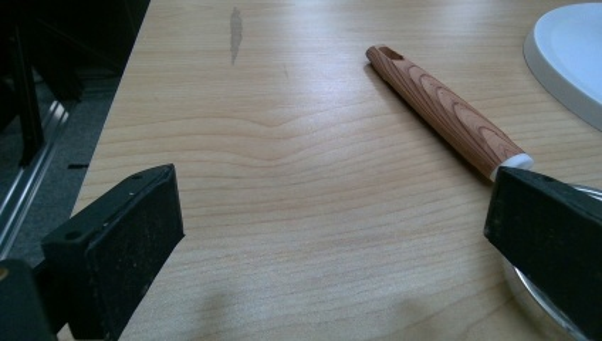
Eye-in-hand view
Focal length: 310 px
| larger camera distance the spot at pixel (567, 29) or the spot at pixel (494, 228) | The spot at pixel (567, 29). |
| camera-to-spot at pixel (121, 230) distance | 6.4 centimeters. |
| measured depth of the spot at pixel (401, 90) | 18.1 centimeters. |
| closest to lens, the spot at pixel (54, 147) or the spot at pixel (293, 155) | The spot at pixel (293, 155). |
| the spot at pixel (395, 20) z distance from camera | 25.7 centimeters. |
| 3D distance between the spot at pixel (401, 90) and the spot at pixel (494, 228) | 11.7 centimeters. |
